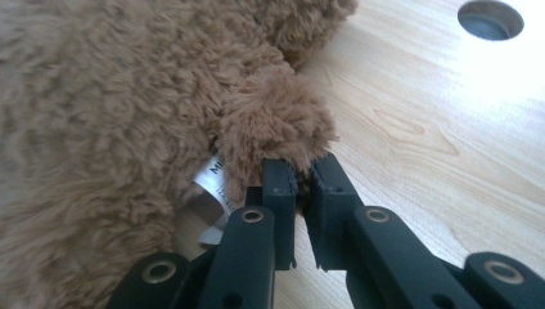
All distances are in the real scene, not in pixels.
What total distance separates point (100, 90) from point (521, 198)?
0.243 metres

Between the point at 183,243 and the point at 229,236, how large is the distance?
127 millimetres

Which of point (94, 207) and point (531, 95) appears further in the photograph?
point (531, 95)

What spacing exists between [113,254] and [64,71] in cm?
8.5

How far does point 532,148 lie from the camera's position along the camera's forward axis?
18.5cm

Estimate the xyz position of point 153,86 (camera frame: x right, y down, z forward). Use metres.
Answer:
(-0.061, -0.034, 0.143)

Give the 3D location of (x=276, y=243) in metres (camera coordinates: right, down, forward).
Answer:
(0.001, 0.026, 0.081)

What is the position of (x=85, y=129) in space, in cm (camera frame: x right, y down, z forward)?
(-8.1, -1.1, 12.1)

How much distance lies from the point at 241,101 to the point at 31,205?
89mm

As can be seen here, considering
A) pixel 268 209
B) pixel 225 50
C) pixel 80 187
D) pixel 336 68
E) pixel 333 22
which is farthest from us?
pixel 336 68

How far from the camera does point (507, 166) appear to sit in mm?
181

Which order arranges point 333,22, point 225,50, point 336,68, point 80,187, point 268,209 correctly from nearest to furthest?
point 268,209, point 80,187, point 225,50, point 333,22, point 336,68

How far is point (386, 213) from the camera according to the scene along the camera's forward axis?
72mm

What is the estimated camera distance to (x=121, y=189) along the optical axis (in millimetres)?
134

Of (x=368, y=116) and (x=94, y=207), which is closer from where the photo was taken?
(x=94, y=207)

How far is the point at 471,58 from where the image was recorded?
0.219 meters

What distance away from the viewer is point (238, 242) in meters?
0.062

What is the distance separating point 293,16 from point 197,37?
62 mm

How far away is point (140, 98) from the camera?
0.138 metres

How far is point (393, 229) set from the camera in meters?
0.065

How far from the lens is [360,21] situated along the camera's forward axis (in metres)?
0.244
